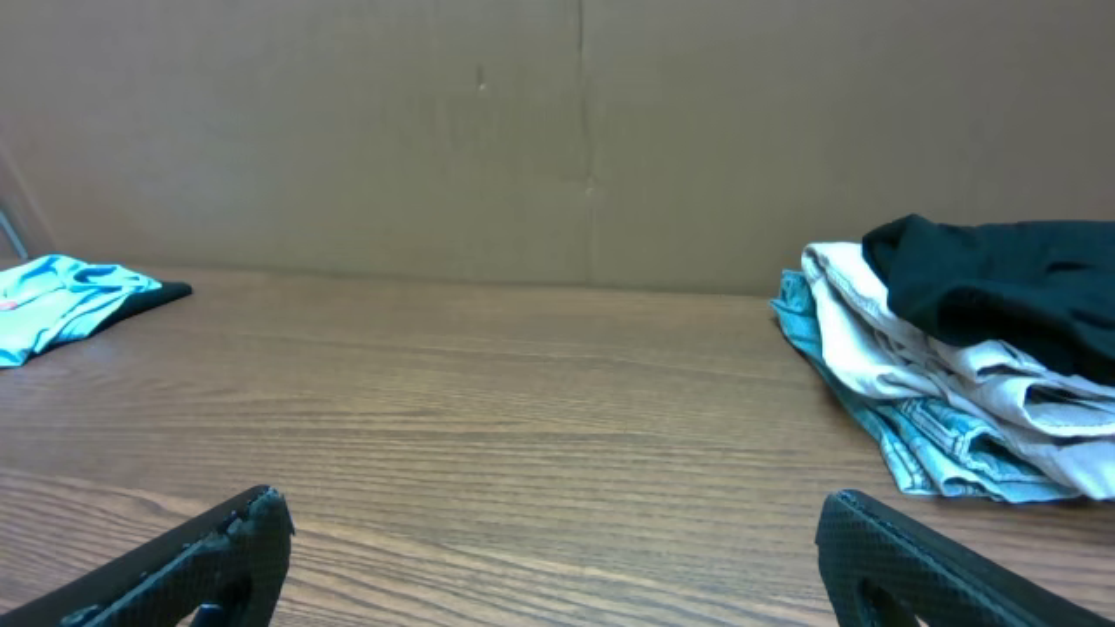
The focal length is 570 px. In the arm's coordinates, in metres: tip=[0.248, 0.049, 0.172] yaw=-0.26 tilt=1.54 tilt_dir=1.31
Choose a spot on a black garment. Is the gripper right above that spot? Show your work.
Black garment: at (1042, 295)
Where the gripper would land: below the image
Gap right in the image ≈ 0.257 m
Gap up in the image ≈ 0.203 m
Image right, in the arm's axes = (cos(yaw), sin(yaw)) = (cos(-0.26), sin(-0.26)) = (0.966, -0.257)
Image up, in the arm's axes = (-sin(yaw), cos(yaw)) = (0.257, 0.966)
Move = gap right × image right + gap up × image up = 0.257 × (0.966, -0.257) + 0.203 × (0.257, 0.966) = (0.300, 0.130) m
New position = tip + move = (0.248, 0.049) + (0.300, 0.130) = (0.548, 0.179) m
Length of the move = √(0.300² + 0.130²) = 0.327 m
Lined up (within 0.02 m)? 0.327 ≥ 0.02, so no
